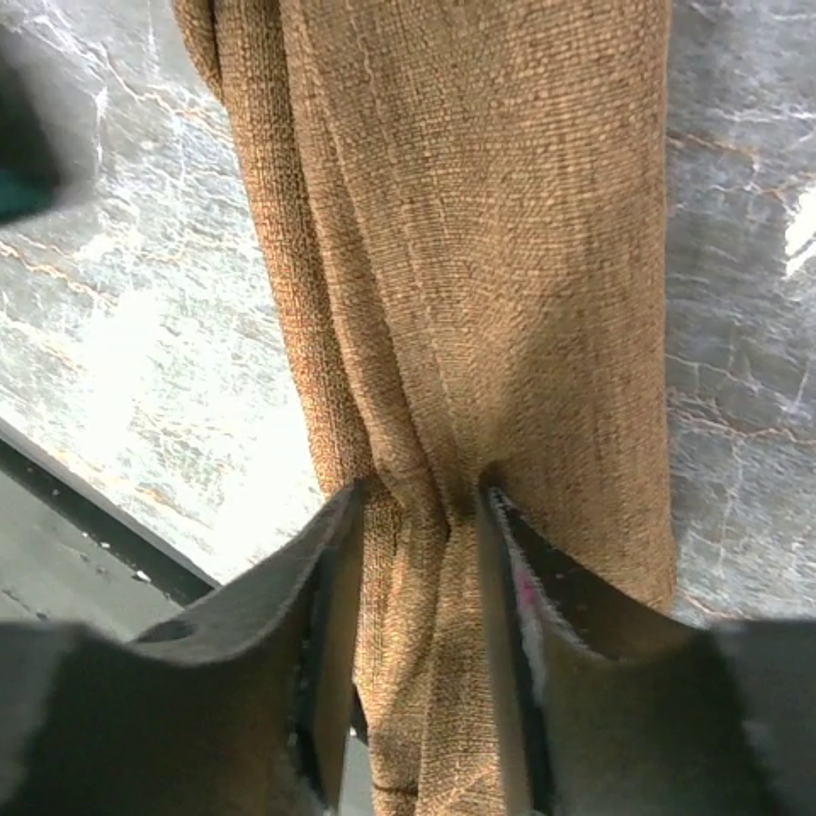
**How far past the fingertips, in the pointing direction, is the cloth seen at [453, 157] (inches)?**
0.9 inches

**Tell me if the tool tip is pointed at the cloth with no more than 2 inches of miss.
[1] No
[2] Yes**
1

